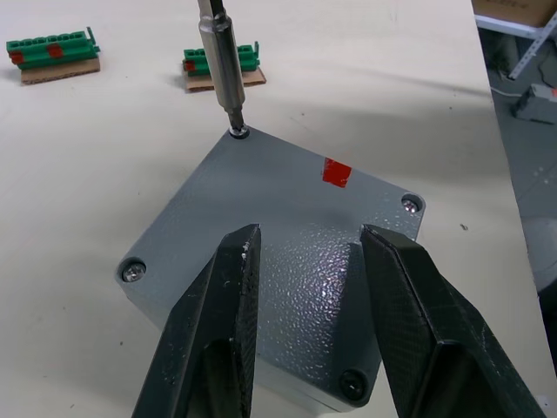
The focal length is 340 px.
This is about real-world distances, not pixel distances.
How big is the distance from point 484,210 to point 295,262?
12.3 cm

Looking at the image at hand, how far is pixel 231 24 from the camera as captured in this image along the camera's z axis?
9.2cm

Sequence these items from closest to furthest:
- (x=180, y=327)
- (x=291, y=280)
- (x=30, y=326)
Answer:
1. (x=180, y=327)
2. (x=291, y=280)
3. (x=30, y=326)

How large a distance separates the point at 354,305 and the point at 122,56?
0.21m

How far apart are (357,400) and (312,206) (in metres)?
0.06

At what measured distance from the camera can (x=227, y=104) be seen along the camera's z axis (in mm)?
111

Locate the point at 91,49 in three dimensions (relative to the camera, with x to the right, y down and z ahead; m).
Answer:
(-0.111, -0.095, 0.201)

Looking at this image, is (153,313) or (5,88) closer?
(153,313)

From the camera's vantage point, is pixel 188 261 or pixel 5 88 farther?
pixel 5 88

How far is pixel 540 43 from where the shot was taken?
1.17m

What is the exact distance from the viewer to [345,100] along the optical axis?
0.21m

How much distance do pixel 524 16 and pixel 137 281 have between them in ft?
4.91

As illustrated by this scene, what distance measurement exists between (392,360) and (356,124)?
5.95 inches

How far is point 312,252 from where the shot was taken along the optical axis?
10.5 centimetres

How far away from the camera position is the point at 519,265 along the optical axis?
0.520 ft

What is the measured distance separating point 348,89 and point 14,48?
192mm

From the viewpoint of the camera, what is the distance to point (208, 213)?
0.11 metres

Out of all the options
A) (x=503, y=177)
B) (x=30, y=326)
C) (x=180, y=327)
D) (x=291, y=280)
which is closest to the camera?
(x=180, y=327)

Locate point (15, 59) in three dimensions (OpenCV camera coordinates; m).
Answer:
(-0.148, -0.084, 0.190)

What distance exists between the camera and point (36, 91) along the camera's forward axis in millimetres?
193

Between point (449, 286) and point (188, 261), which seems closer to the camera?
point (449, 286)

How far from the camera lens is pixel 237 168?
0.394ft

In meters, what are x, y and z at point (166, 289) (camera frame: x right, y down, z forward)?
(-0.031, 0.022, 0.095)
